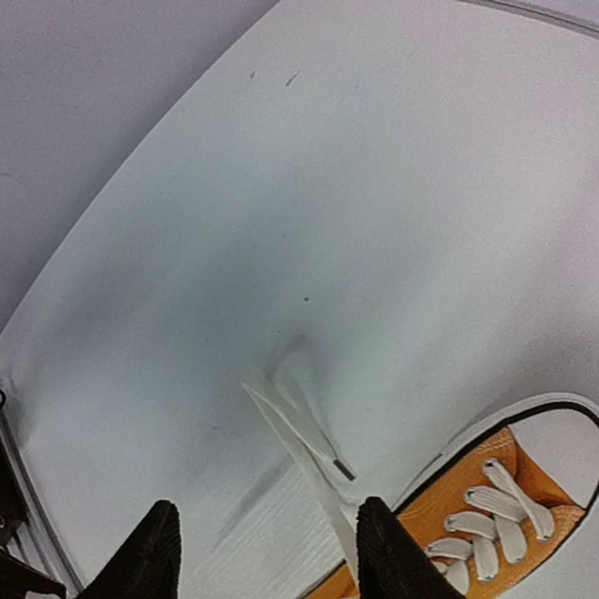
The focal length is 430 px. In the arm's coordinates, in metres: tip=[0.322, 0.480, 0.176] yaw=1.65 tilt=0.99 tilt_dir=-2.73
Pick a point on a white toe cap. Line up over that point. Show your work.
White toe cap: at (565, 442)
Spot straight below the gripper: (402, 495)
Offset right in the picture ≈ 0.094 m
Offset up in the picture ≈ 0.015 m
Picture right, in the arm's axes = (cos(yaw), sin(yaw)) = (cos(1.65), sin(1.65)) = (-0.079, 0.997)
Picture up, in the arm's axes = (-sin(yaw), cos(yaw)) = (-0.997, -0.079)
Move = offset right × picture right + offset up × picture up = 0.094 × (-0.079, 0.997) + 0.015 × (-0.997, -0.079) = (-0.022, 0.093) m
Goal = tip + move = (0.322, 0.480) + (-0.022, 0.093) = (0.300, 0.573) m
Length of the move = √((-0.022)² + 0.093²) = 0.096 m
Lined up before the move (within 0.02 m)? 0.096 ≥ 0.02, so no
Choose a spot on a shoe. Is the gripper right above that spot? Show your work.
Shoe: at (516, 483)
Spot straight below the gripper: (402, 495)
Offset right in the picture ≈ 0.066 m
Offset up in the picture ≈ 0.000 m
Picture right, in the arm's axes = (cos(yaw), sin(yaw)) = (cos(1.65), sin(1.65)) = (-0.079, 0.997)
Picture up, in the arm's axes = (-sin(yaw), cos(yaw)) = (-0.997, -0.079)
Move = offset right × picture right + offset up × picture up = 0.066 × (-0.079, 0.997) + 0.000 × (-0.997, -0.079) = (-0.005, 0.066) m
Goal = tip + move = (0.322, 0.480) + (-0.005, 0.066) = (0.317, 0.546) m
Length of the move = √((-0.005)² + 0.066²) = 0.066 m
Lined up (within 0.02 m)? 0.066 ≥ 0.02, so no
